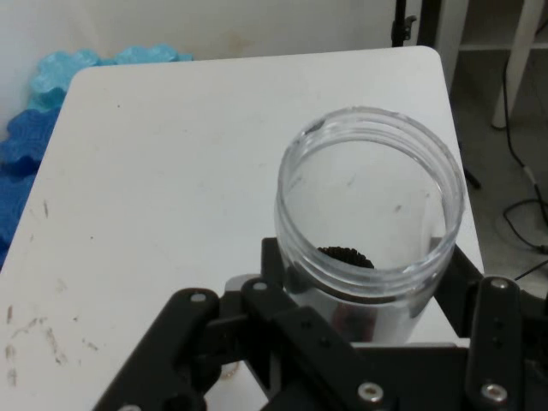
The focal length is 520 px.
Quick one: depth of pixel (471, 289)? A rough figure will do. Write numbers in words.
sixteen centimetres
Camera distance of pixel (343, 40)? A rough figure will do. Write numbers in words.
one hundred three centimetres
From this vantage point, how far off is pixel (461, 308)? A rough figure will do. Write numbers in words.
sixteen centimetres
